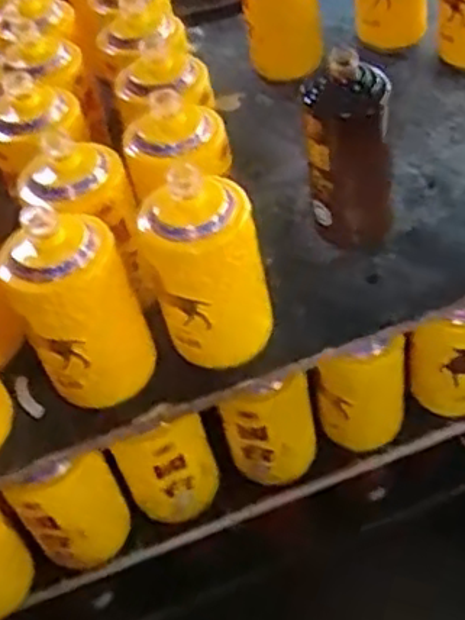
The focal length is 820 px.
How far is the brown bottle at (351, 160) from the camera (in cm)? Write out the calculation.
Opposite edges: (346, 46), (346, 249)
True span ≈ 19.0 cm
Span in the image = 249 - 46 = 203 px
Depth = focal length × true span / span in the image = 820 × 19.0 / 203 = 76.7 cm
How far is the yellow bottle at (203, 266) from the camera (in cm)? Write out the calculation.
Opposite edges: (183, 163), (226, 369)
True span ≈ 17.5 cm
Span in the image = √((226 - 183)² + (369 - 163)²) = 210 px
Depth = focal length × true span / span in the image = 820 × 17.5 / 210 = 68.3 cm
